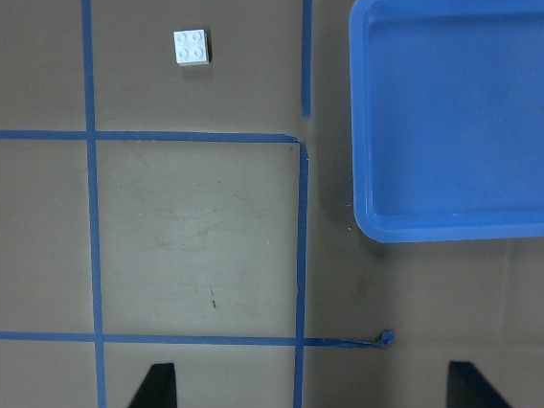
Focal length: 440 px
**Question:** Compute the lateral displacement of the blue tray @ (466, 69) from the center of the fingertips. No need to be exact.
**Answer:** About 0.19 m to the right, I think.

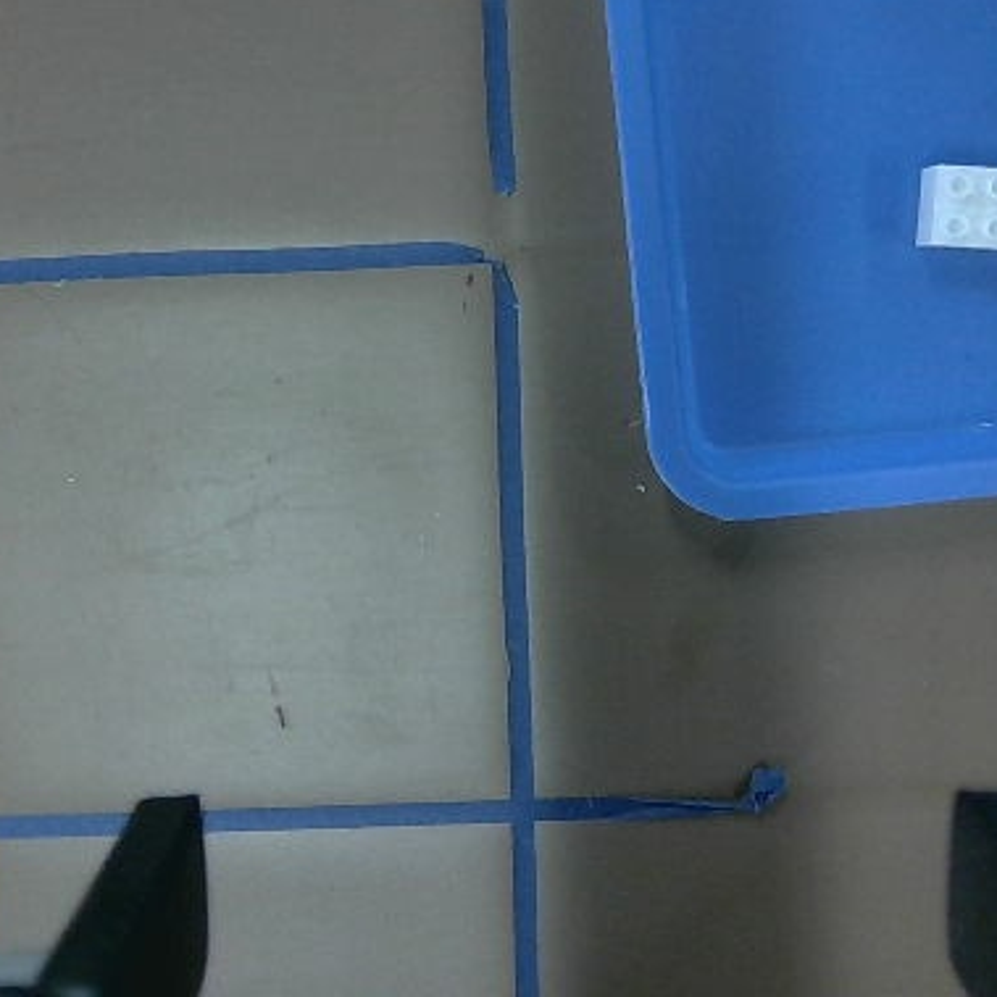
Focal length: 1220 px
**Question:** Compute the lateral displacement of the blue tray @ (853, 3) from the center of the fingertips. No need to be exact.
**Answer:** About 0.14 m to the right, I think.

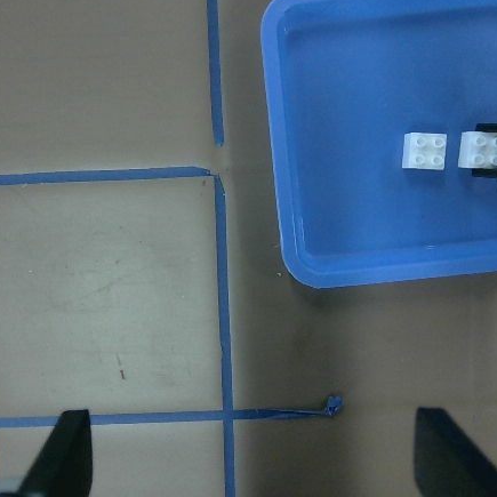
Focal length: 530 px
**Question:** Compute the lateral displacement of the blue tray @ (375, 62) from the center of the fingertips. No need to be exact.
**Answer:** About 0.14 m to the right, I think.

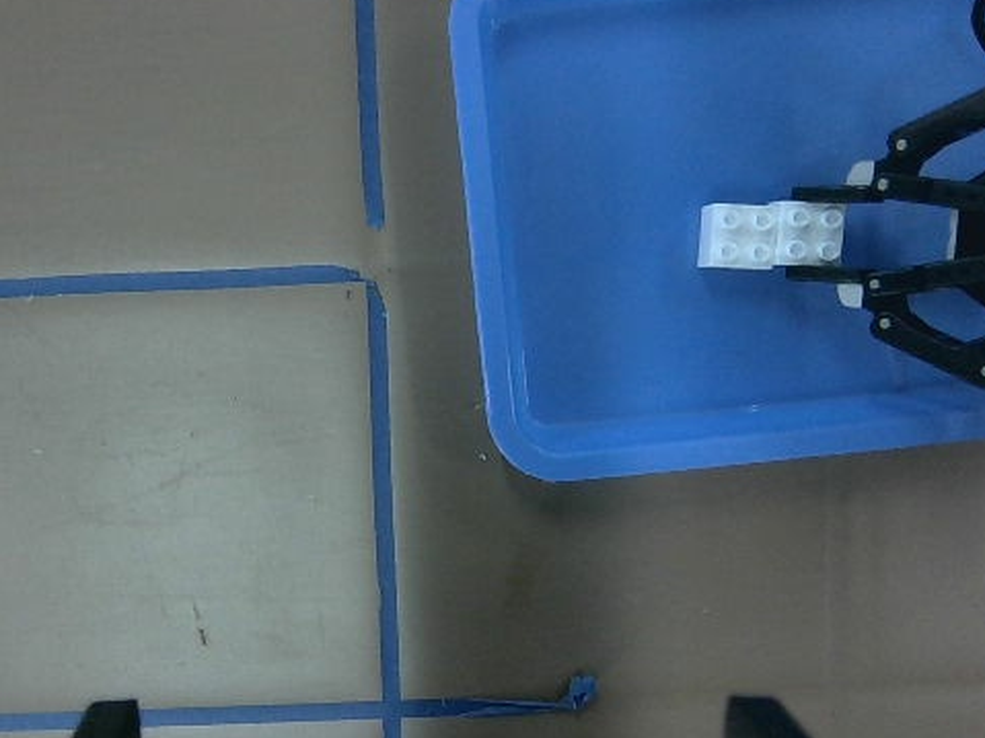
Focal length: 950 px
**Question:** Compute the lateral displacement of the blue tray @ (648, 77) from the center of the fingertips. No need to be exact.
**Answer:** About 0.14 m to the right, I think.

